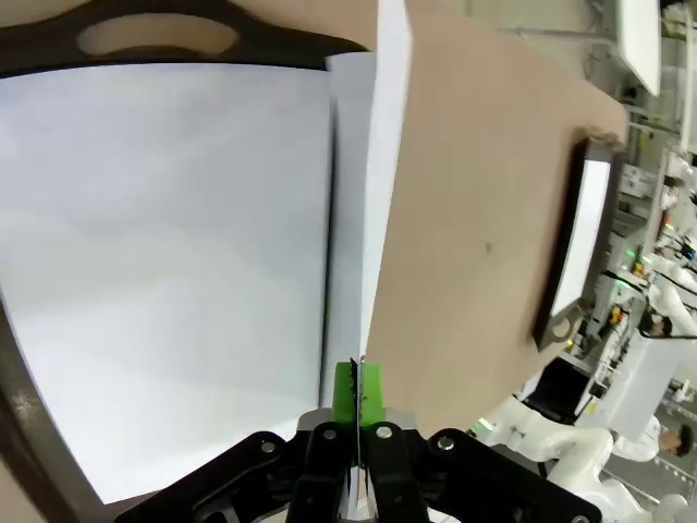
[INFO] farther of the point at (583, 145) and the point at (601, 251): the point at (601, 251)
[INFO] foreground pick, the point at (598, 23) vs the point at (430, 423): the point at (430, 423)
[INFO] range to the point at (573, 180): 55 centimeters
[INFO] the point at (625, 325) distance to camera: 226 centimeters
[INFO] the point at (682, 144) depth value: 268 centimeters
